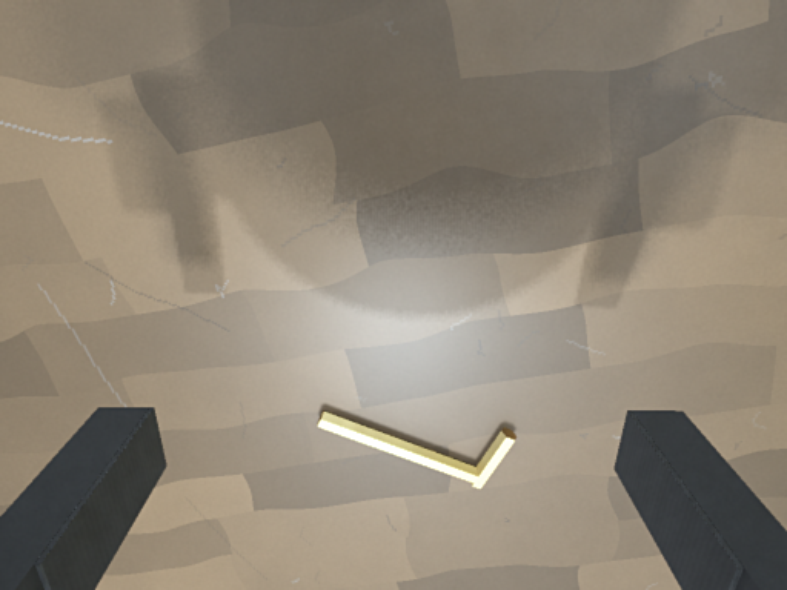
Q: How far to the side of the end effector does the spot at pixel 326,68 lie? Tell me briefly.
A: Estimate: 0.013 metres to the left.
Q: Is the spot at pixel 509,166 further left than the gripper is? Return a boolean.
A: false
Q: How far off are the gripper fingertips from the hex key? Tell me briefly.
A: Roughly 0.051 metres.
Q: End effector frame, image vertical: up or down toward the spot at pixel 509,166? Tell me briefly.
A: The gripper should go up.
